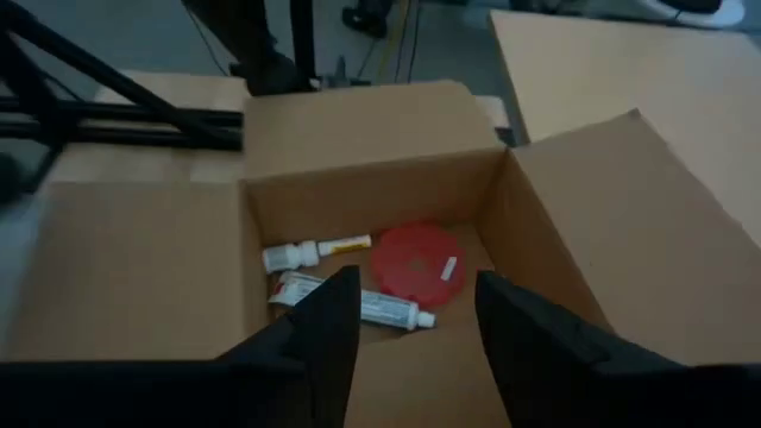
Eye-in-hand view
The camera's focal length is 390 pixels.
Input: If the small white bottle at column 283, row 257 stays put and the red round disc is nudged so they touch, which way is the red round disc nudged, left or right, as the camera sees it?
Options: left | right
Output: left
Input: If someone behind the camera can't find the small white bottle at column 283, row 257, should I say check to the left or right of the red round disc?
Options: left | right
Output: left
